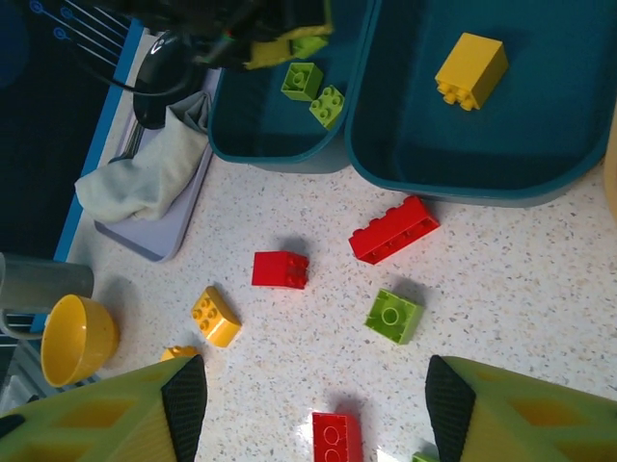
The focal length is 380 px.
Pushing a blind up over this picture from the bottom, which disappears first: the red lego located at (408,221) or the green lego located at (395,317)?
The green lego
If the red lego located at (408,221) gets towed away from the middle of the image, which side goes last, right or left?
Left
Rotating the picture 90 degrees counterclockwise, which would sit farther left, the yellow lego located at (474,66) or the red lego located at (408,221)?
The yellow lego
